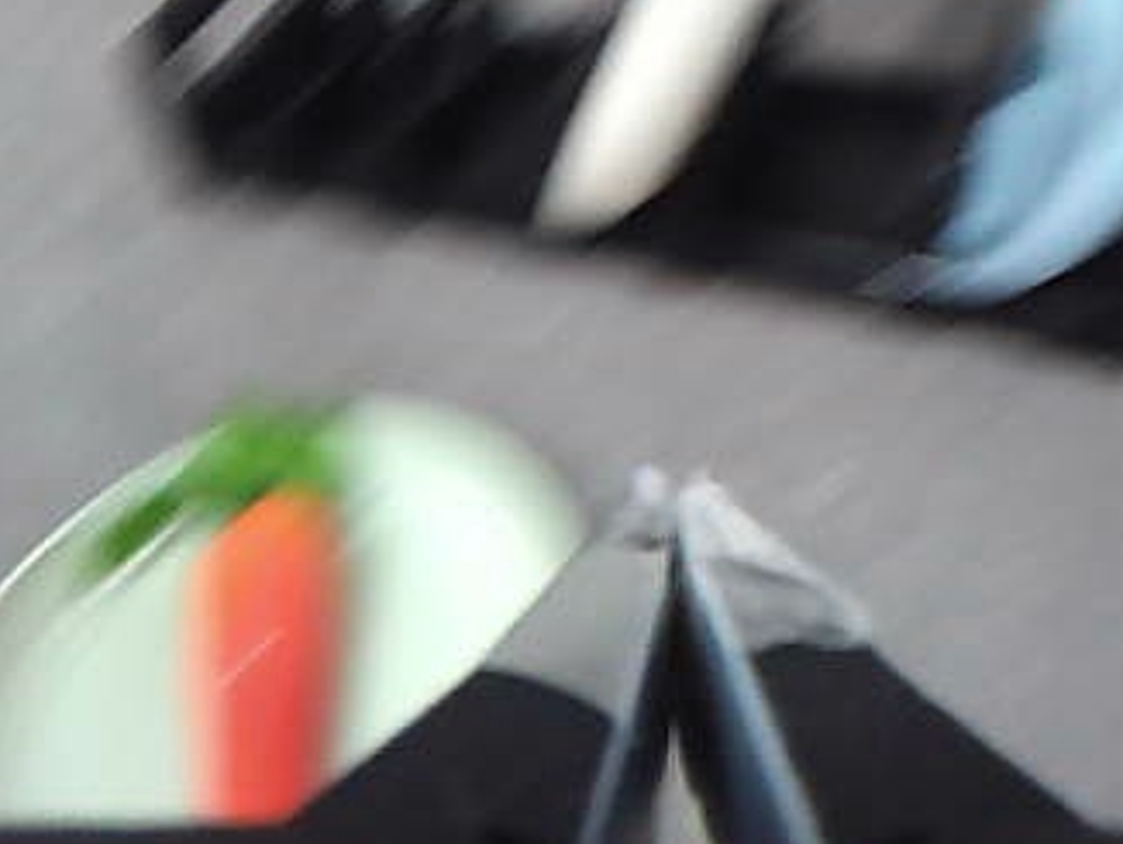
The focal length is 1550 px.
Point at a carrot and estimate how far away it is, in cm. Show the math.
Position in the image: (263, 618)
Endpoints: (187, 656), (335, 656)
Apparent size = 335 − 187 = 148 px
Actual size ≈ 4.3 cm
Depth = focal length × actual size / apparent size = 1550 × 4.3 / 148 = 45.0 cm
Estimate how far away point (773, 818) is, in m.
0.086
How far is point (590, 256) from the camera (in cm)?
59.3
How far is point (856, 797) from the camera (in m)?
0.082
